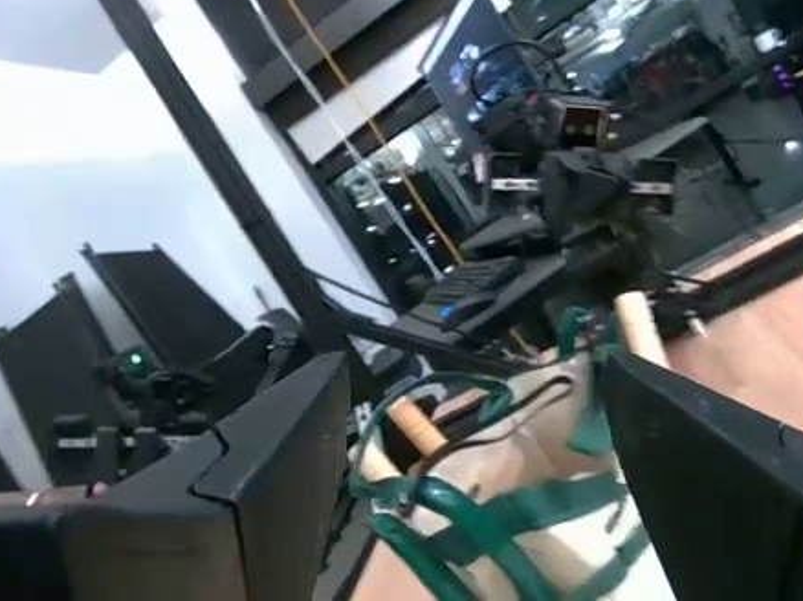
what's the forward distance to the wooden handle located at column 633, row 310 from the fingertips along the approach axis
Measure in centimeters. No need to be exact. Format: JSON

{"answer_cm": 24}

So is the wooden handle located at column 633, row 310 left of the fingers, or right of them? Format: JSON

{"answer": "right"}

